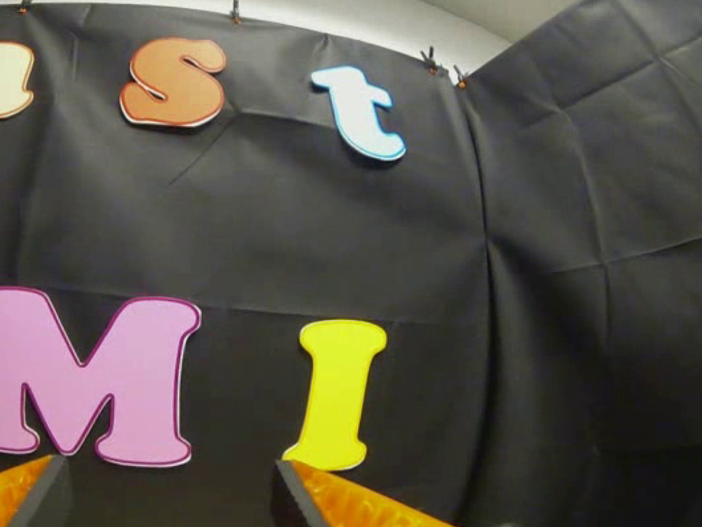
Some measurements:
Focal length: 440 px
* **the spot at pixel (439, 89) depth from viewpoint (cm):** 111.8
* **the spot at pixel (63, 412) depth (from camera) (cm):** 46.7
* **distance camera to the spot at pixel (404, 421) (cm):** 74.2
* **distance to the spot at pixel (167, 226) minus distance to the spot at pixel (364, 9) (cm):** -154.0
